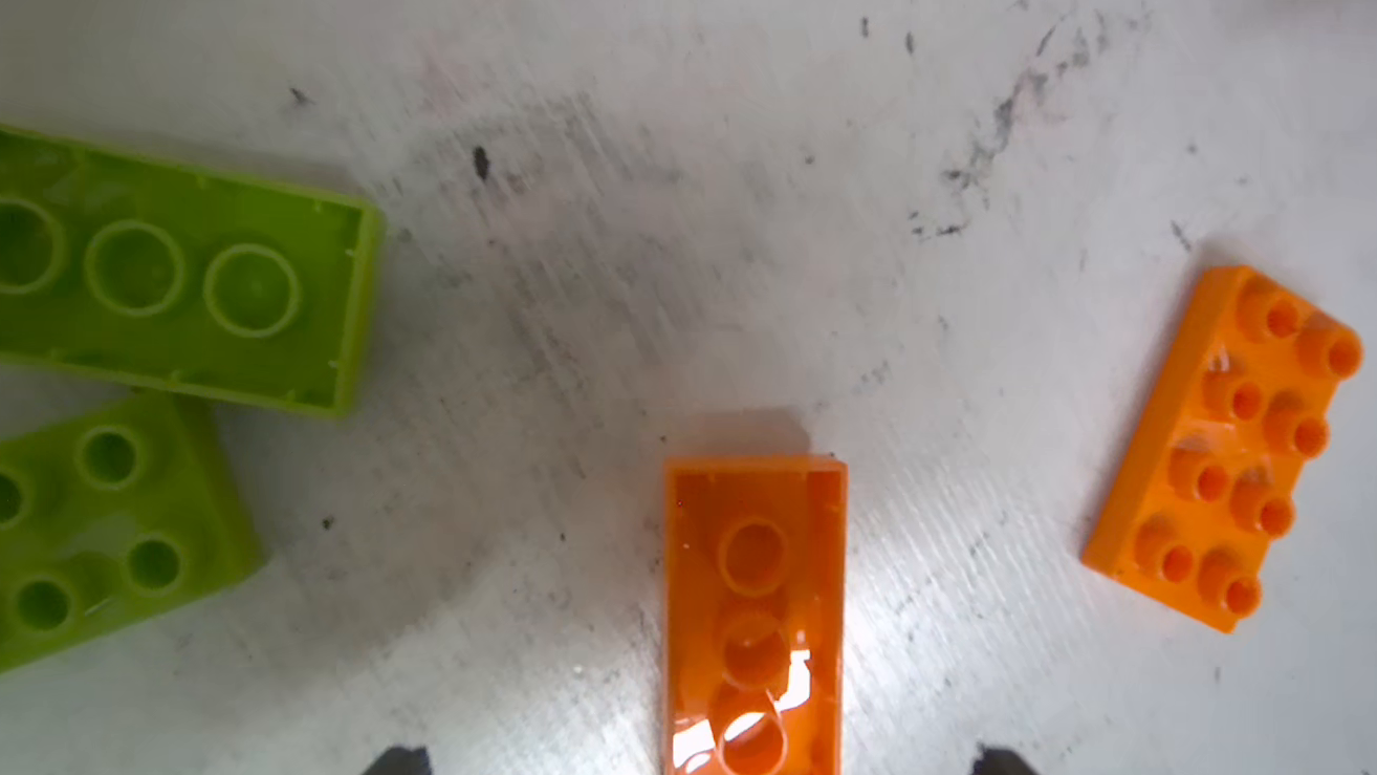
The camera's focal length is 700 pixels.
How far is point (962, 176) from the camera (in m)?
0.133
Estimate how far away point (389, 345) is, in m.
0.119
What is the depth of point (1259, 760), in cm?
15.6
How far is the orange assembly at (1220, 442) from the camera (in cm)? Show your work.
Physical size ≈ 3.4 cm
Opposite edges: (1145, 411), (1299, 476)
Size in pixels = sqrt((1299 - 1145)^2 + (476 - 411)^2) = 167 px
Depth = focal length * physical size / size in pixels = 700 * 3.4 / 167 = 14.3 cm
